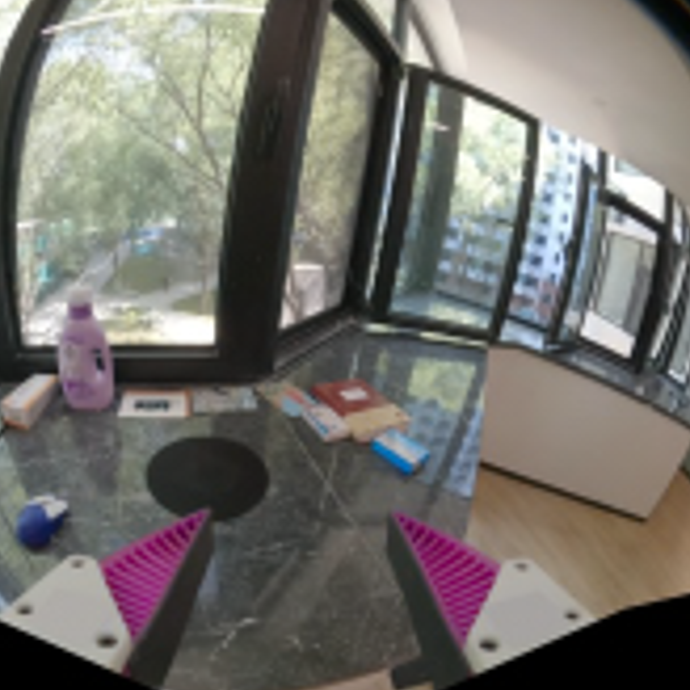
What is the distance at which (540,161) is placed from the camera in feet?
5.434

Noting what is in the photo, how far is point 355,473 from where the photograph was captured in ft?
2.208

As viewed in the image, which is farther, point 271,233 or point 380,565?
point 271,233

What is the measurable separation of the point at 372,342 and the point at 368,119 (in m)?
0.873

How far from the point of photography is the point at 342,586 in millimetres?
429

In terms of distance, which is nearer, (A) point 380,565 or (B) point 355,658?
(B) point 355,658

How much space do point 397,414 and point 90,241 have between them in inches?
32.49

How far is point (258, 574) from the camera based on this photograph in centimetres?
42.0

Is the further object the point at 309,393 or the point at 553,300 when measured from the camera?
the point at 553,300

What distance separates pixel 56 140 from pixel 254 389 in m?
0.801

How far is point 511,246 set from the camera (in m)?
1.553

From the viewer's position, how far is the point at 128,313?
0.769m

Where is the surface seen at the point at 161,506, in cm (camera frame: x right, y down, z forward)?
(-28.3, 25.1, 48.5)

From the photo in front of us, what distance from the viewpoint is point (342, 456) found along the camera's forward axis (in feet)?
2.353

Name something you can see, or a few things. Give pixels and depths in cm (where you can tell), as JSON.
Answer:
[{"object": "window", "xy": [145, 124]}, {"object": "pink bottle", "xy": [86, 351], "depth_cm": 60.8}, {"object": "glass-topped table", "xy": [271, 544]}, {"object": "box", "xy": [27, 401], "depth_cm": 53.6}]

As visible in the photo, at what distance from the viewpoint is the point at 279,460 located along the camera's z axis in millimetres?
663

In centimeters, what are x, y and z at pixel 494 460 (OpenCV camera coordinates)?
(99.8, 72.3, 218.7)

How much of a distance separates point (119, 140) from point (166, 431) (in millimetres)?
648
